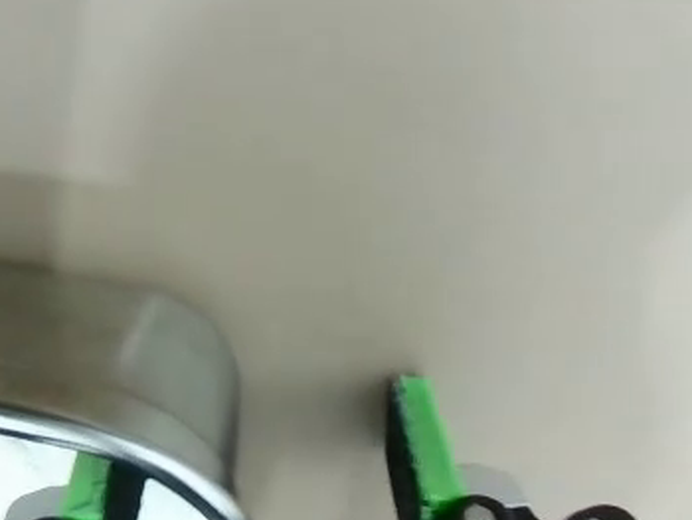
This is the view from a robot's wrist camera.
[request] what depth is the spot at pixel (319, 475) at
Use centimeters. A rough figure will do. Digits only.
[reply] 15
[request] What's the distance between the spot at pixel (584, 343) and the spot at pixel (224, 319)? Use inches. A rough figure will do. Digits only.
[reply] 3
